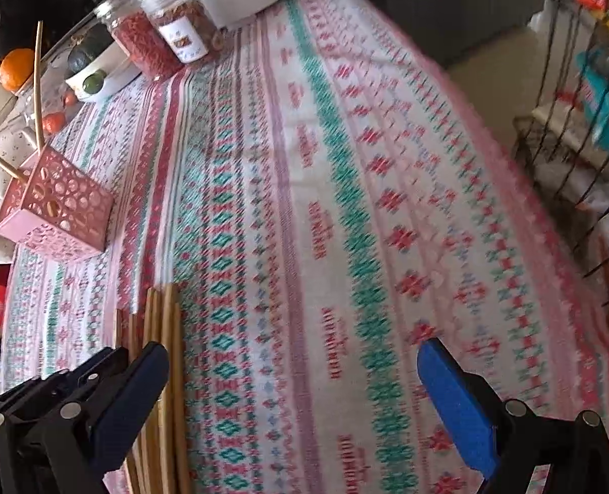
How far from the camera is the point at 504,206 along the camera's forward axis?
0.163 metres

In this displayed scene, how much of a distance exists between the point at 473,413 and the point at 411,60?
0.280m

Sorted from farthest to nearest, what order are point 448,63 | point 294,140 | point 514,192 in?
point 448,63
point 294,140
point 514,192

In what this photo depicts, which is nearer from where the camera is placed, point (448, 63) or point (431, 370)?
point (431, 370)

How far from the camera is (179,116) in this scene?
0.981 feet

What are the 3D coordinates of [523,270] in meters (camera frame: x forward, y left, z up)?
(0.144, -0.125, -0.012)

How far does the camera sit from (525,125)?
28.8cm

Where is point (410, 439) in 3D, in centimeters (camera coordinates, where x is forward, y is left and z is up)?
(12.9, -5.5, -9.7)

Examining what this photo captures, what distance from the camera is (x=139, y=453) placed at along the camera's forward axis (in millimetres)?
159

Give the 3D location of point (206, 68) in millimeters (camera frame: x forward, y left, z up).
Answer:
(328, 119, 224)

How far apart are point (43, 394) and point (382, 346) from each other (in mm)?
228

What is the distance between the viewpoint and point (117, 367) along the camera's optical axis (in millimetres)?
178

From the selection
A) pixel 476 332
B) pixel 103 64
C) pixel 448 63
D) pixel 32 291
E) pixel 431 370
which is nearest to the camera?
pixel 431 370

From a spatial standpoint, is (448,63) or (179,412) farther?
(448,63)

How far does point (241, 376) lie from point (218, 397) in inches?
0.80

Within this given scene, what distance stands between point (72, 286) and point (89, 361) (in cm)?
12.0

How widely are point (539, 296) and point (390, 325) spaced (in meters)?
0.090

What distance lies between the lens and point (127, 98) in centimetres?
36.3

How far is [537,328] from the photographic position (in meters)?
0.129

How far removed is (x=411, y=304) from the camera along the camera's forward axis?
159 mm

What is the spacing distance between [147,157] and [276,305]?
22.1cm

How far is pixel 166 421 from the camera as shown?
161mm

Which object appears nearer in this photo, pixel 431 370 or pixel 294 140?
pixel 431 370
